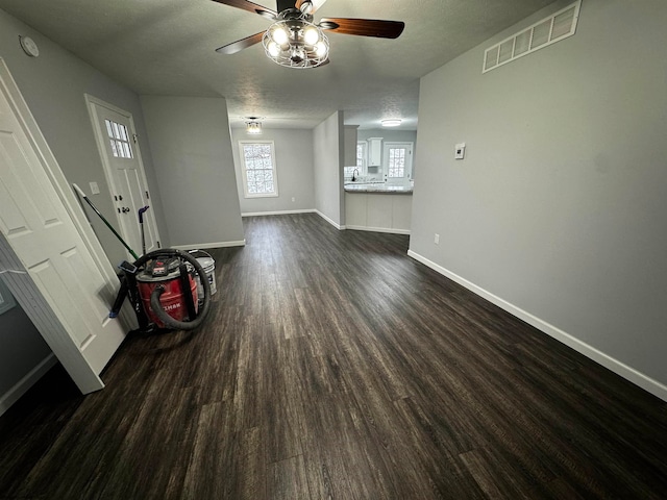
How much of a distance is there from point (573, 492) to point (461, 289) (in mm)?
2006

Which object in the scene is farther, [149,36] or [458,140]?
[458,140]

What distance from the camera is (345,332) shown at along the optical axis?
86.7 inches

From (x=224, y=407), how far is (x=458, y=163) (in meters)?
3.15

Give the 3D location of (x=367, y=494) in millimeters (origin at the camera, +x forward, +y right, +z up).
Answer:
(1098, 146, -1056)

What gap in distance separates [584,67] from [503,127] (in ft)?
2.06

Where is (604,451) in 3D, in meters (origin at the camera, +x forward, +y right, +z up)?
(1.25, 1.34, -0.99)

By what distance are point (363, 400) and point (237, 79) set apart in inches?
149

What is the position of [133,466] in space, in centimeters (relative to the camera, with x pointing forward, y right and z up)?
(121, -95, -103)

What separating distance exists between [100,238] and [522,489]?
3727 mm

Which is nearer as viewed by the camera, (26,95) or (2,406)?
(2,406)

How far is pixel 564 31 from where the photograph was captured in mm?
1802

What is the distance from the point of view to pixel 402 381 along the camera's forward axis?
1684 mm

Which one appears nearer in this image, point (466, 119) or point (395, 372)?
point (395, 372)

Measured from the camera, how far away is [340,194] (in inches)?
221

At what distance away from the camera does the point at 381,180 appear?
29.0ft

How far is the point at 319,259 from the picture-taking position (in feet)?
13.1

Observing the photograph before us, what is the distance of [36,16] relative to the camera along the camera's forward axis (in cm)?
188

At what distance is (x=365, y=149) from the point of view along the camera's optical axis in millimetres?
8562

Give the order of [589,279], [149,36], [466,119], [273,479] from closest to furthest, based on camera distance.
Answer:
1. [273,479]
2. [589,279]
3. [149,36]
4. [466,119]

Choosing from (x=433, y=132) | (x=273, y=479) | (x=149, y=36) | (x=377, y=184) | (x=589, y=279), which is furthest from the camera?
(x=377, y=184)

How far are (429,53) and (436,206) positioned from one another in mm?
1660

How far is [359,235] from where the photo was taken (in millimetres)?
5270
